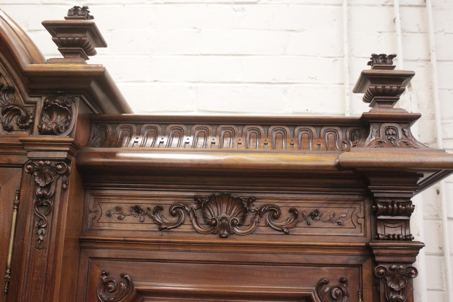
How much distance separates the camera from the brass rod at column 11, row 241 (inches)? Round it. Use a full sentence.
The brass rod at column 11, row 241 appears at a camera distance of 47 inches.
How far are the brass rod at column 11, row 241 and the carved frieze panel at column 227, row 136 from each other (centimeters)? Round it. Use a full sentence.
The 3D distance between the brass rod at column 11, row 241 and the carved frieze panel at column 227, row 136 comes to 47 centimeters.
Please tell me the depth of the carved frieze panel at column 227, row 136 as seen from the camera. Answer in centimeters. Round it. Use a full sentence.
The estimated depth of the carved frieze panel at column 227, row 136 from the camera is 130 centimeters.
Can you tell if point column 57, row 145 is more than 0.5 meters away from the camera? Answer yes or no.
yes
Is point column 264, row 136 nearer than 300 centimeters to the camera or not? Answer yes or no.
yes
